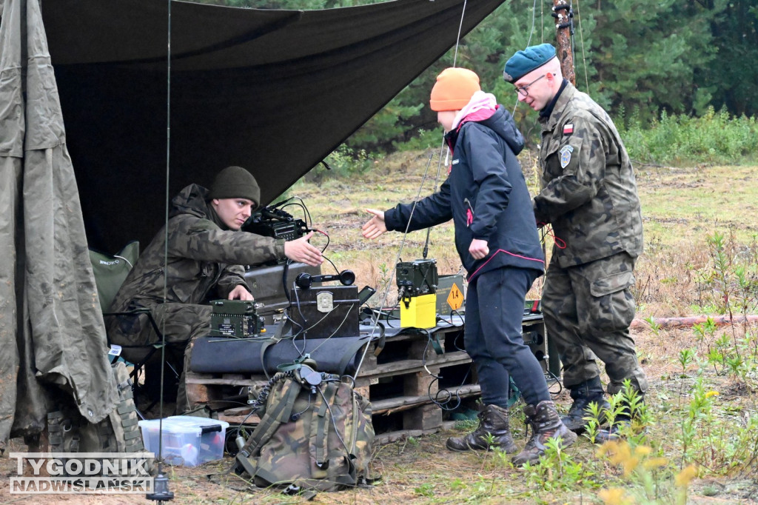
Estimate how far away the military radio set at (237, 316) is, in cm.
942.2
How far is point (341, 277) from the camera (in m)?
9.383
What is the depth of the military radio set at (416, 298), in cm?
942.2
